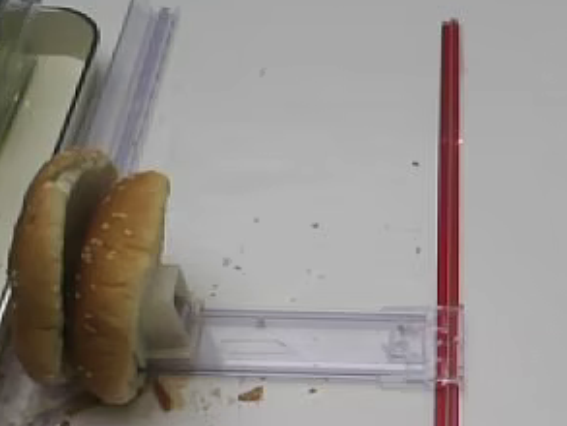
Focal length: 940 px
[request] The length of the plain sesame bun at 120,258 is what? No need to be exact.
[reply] 0.09 meters.
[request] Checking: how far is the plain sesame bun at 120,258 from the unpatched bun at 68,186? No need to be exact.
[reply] 0.03 meters.
